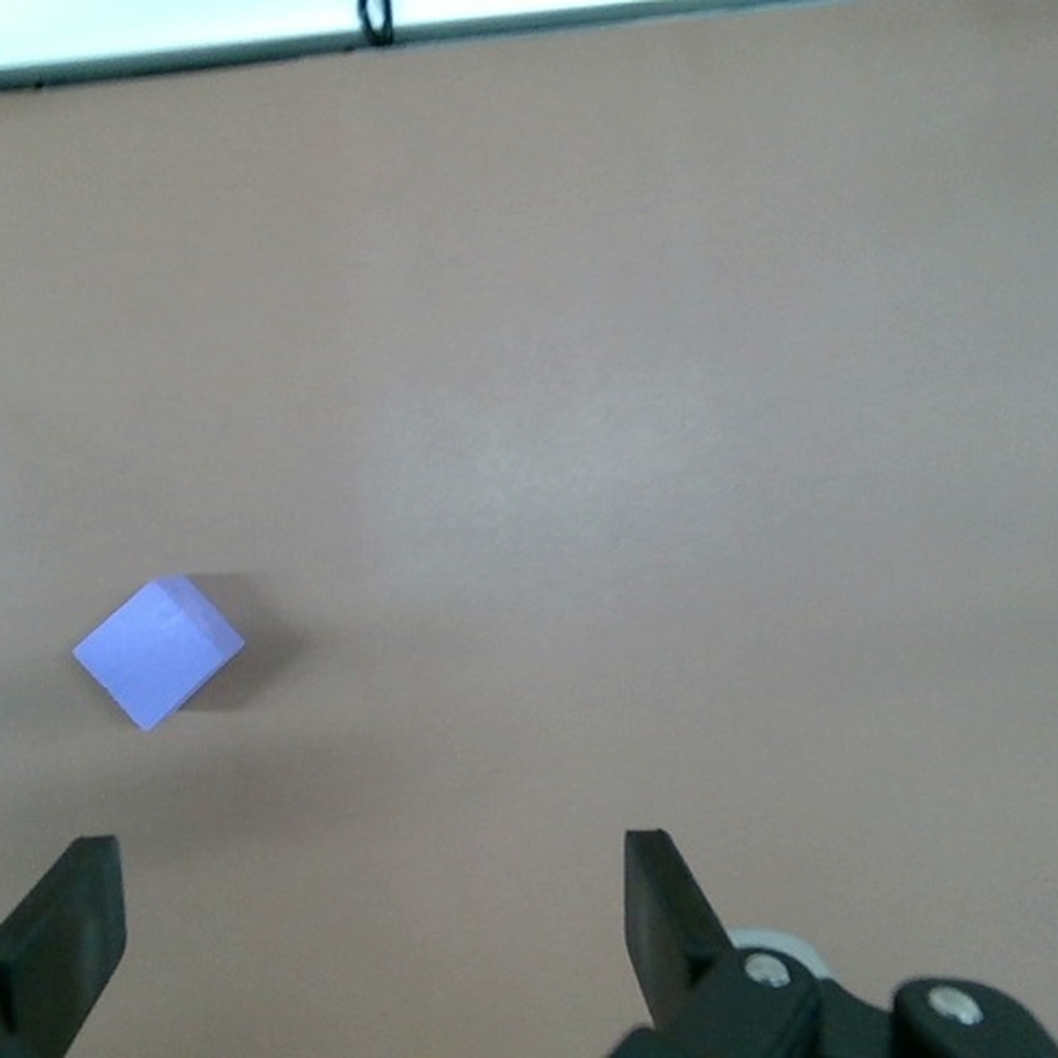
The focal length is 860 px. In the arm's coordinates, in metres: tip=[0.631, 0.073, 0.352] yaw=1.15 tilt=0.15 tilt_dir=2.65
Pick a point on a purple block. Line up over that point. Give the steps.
Purple block: pixel (166, 640)
Spot straight below the gripper: (404, 650)
Offset right in the picture ≈ -0.125 m
Offset up in the picture ≈ 0.013 m
Picture right, in the arm's axes = (cos(yaw), sin(yaw)) = (cos(1.15), sin(1.15)) = (0.408, 0.913)
Picture up, in the arm's axes = (-sin(yaw), cos(yaw)) = (-0.913, 0.408)
Move = offset right * picture right + offset up * picture up = -0.125 * (0.408, 0.913) + 0.013 * (-0.913, 0.408) = (-0.063, -0.109) m
New position = tip + move = (0.631, 0.073) + (-0.063, -0.109) = (0.568, -0.036) m
Distance to move = sqrt((-0.063)^2 + (-0.109)^2) = 0.126 m
Already lined up (within 0.02 m)? 0.126 >= 0.02, so no
